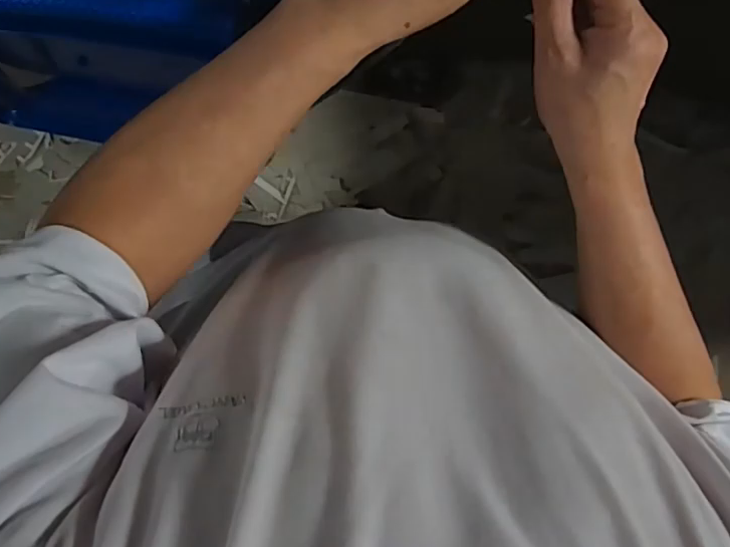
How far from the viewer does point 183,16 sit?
1.250 ft

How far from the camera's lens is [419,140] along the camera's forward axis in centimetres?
138.3

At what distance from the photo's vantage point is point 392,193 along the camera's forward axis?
1.425 m

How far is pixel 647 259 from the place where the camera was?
344mm

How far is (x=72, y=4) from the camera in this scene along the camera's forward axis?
13.88 inches

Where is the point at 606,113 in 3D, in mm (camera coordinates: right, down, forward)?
(130, -84, 304)

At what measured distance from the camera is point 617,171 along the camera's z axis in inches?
12.85

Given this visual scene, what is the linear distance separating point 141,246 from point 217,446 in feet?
0.420

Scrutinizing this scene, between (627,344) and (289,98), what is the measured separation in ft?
0.824

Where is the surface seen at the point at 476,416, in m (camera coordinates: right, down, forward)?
(0.042, 0.053, 0.224)

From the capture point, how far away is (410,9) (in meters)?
0.296

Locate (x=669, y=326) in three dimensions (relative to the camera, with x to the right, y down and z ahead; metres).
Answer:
(0.192, 0.035, 0.354)

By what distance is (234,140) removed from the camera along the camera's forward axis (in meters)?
0.298

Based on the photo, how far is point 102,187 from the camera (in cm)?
28.8

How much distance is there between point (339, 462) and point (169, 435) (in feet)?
0.211
